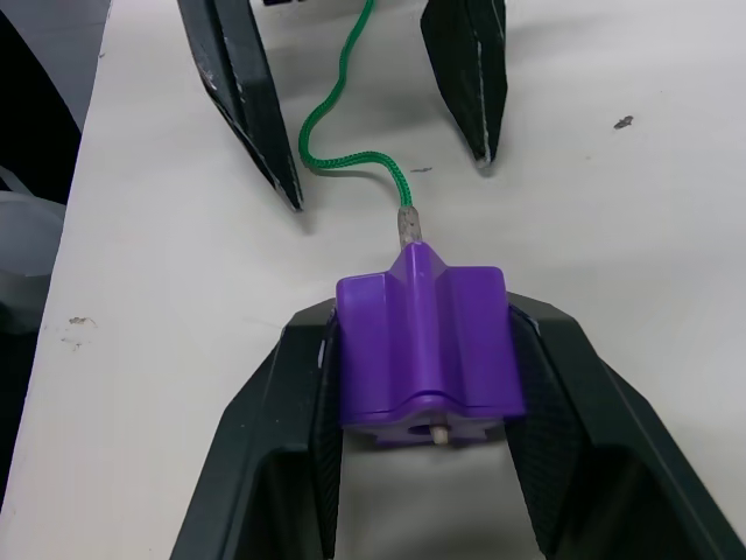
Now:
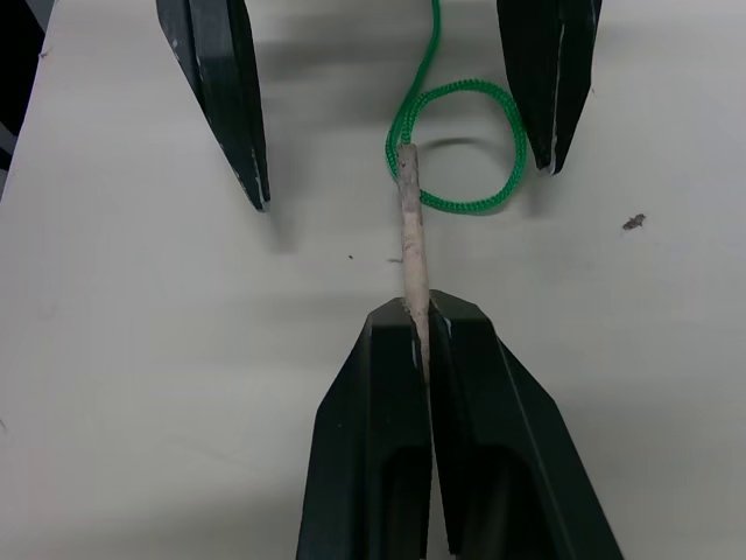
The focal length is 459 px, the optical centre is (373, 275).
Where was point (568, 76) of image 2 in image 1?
moved
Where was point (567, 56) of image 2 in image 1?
moved
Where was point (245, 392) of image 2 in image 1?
[302, 244]
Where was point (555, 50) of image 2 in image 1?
moved
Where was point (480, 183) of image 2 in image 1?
hidden
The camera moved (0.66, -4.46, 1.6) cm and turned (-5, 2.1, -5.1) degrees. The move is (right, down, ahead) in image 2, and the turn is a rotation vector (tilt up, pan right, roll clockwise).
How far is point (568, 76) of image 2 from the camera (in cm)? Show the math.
Same point in image 1: it moved, so can't triangulate
Estimated depth ≈ 9.2 cm
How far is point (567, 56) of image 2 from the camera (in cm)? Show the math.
Same point in image 1: it moved, so can't triangulate
Estimated depth ≈ 9.2 cm
